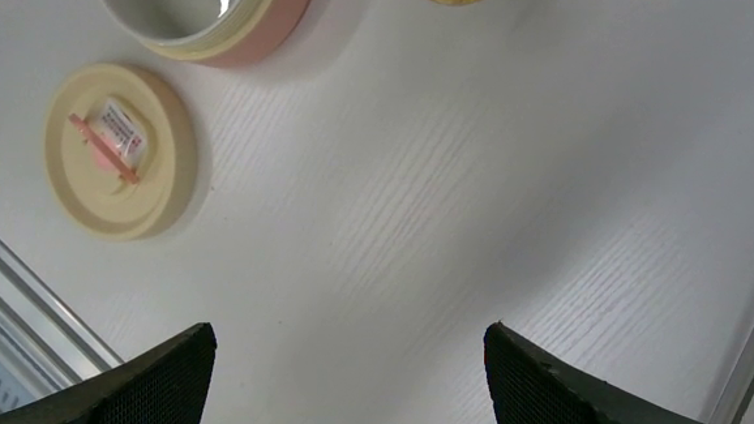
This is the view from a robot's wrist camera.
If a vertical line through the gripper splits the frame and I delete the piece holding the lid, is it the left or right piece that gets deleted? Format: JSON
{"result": "left"}
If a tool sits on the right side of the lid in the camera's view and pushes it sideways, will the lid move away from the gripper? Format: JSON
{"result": "yes"}
